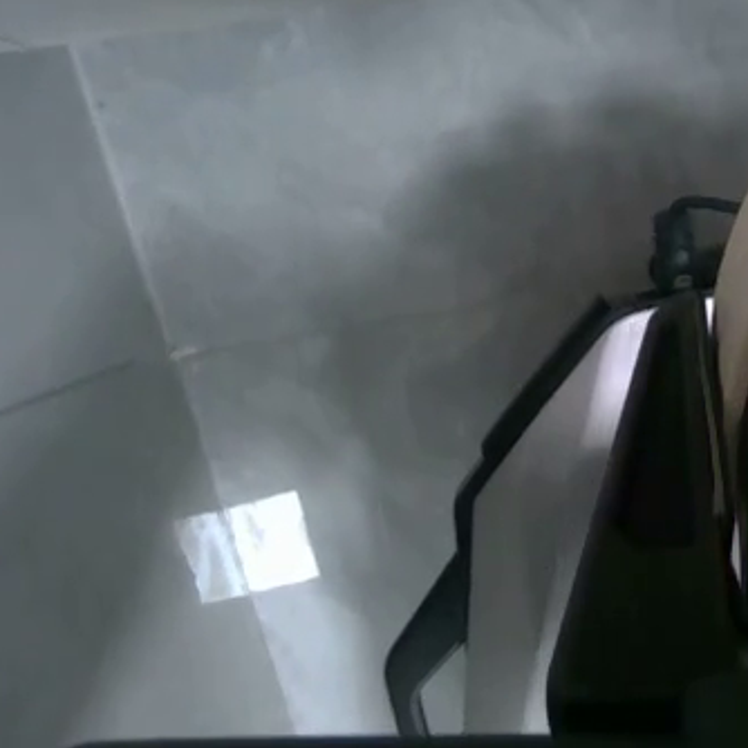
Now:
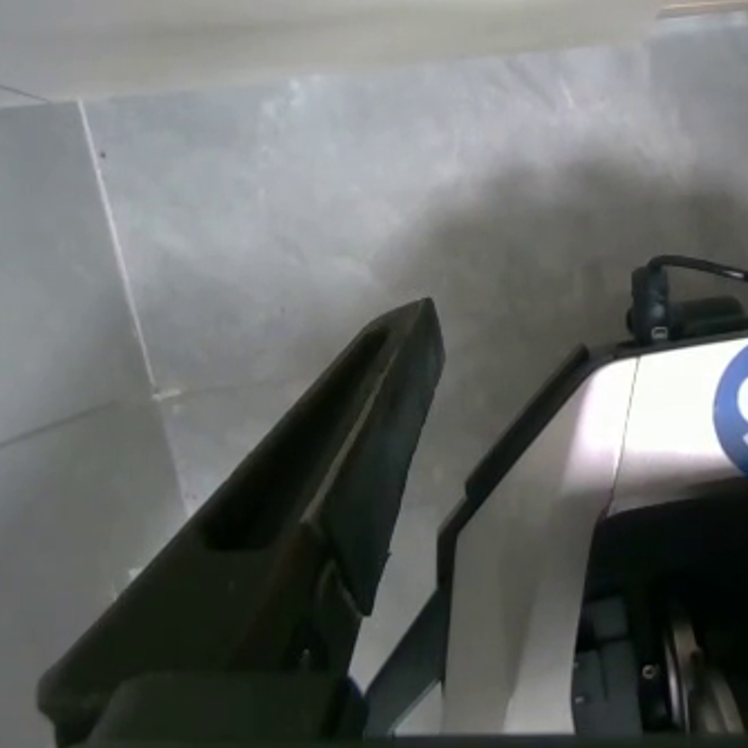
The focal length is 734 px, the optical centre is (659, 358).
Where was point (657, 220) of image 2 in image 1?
[683, 160]
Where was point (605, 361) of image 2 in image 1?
[625, 312]
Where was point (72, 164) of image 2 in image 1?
[69, 116]
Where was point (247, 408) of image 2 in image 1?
[265, 367]
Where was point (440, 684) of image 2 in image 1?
[463, 647]
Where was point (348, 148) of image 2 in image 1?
[353, 91]
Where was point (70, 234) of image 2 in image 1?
[72, 190]
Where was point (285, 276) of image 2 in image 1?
[296, 229]
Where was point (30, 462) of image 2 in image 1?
[44, 427]
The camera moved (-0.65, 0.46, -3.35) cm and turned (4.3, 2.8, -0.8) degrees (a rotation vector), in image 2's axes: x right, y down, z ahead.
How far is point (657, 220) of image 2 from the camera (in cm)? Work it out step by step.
Same point in image 1: (683, 160)
Lens distortion: small
With the camera's turn undone = (683, 160) rotated by (-4.3, -2.8, 0.8) degrees = (649, 218)
Shift in x = 649 - 657 = -8 px, too small to triangulate
Depth by eye ≈ 67.0 cm
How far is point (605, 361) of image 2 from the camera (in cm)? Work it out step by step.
Same point in image 1: (625, 312)
Lens distortion: small
With the camera's turn undone = (625, 312) rotated by (-4.3, -2.8, 0.8) degrees = (589, 366)
Shift in x = 589 - 605 = -16 px
Pixels from centre = 589 - 659 = -70 px
Depth = (focal length · move right - pixels from centre · move ahead) / shift = (734 · (-0.65) - (-70) · (-3.35)) / (-16) = (-477.1 - 234.5) / (-16) = -711.6 / (-16) = 44.5 cm
